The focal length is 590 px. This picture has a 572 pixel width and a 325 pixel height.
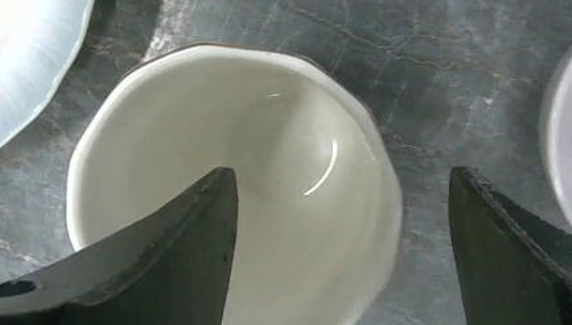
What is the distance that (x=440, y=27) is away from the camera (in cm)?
24.0

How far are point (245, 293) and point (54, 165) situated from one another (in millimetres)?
139

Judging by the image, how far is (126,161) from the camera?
0.156 m

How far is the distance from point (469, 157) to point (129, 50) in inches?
6.08

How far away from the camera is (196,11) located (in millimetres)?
250

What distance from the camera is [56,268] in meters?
0.091

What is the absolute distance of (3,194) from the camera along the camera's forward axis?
275 millimetres

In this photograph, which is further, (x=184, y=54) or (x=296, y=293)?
(x=296, y=293)

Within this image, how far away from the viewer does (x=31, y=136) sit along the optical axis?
269 mm

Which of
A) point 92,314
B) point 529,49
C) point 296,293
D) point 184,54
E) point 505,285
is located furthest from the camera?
point 529,49

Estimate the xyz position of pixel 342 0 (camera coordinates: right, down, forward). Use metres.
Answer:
(0.024, -0.069, 0.243)

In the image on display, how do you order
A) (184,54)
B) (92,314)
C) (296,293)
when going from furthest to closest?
(296,293) > (184,54) > (92,314)

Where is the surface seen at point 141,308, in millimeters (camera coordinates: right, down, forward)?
(-19, 20, 84)

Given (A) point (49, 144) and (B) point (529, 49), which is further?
(A) point (49, 144)

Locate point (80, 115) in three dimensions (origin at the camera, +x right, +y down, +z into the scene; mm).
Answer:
(-89, -21, 264)

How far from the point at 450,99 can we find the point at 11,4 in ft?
0.614

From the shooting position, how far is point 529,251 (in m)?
0.088

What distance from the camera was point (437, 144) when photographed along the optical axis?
24.9cm

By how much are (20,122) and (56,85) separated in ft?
0.065

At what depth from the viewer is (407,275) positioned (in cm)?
26.1

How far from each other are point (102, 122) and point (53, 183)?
0.462 ft

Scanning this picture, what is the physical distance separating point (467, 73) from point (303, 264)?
120 mm

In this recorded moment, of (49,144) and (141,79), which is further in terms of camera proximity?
(49,144)
